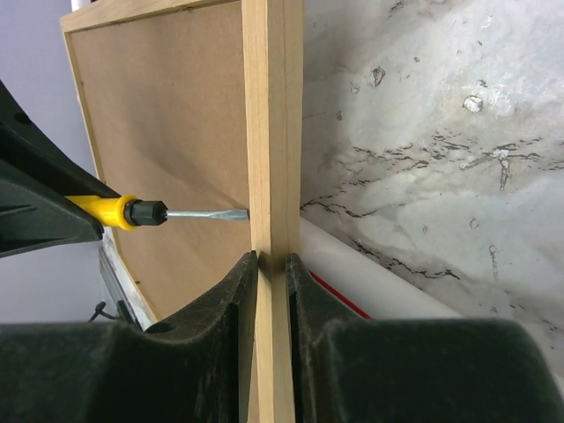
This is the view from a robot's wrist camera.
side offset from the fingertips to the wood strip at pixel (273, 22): 0.2 cm right.
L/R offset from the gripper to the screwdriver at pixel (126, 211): 7.6 cm left.
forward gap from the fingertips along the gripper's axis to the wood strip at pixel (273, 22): 3.9 cm.
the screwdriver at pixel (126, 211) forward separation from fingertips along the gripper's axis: 3.4 cm.
